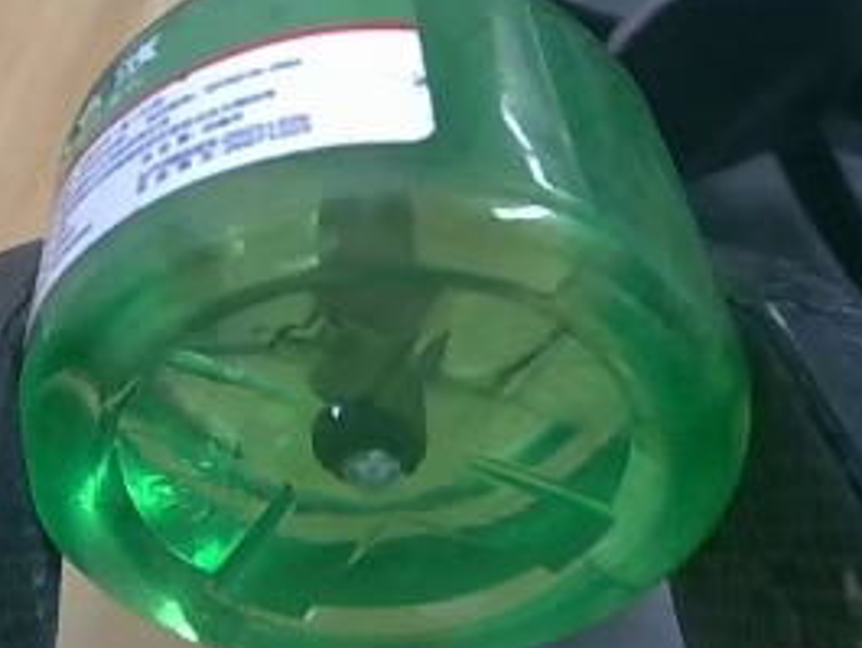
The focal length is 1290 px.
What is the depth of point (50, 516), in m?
0.078
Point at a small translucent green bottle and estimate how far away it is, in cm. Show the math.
Location: (375, 337)
Opposite edges: (25, 450), (680, 187)
Span in the image = √((680 − 25)² + (450 − 187)²) = 706 px
Real span ≈ 4.2 cm
Depth = focal length × real span ÷ span in the image = 1290 × 4.2 ÷ 706 = 7.7 cm
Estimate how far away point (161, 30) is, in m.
0.086
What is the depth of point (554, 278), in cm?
6.8
